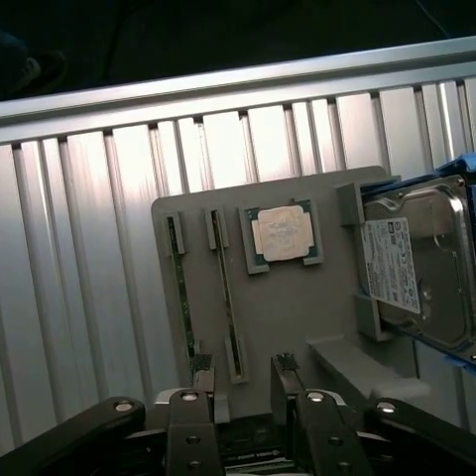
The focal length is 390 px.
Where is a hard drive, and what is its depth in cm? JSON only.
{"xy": [442, 290], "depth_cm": 21.8}
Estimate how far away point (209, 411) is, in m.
0.099
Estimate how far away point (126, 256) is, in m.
0.343
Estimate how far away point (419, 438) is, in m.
0.087
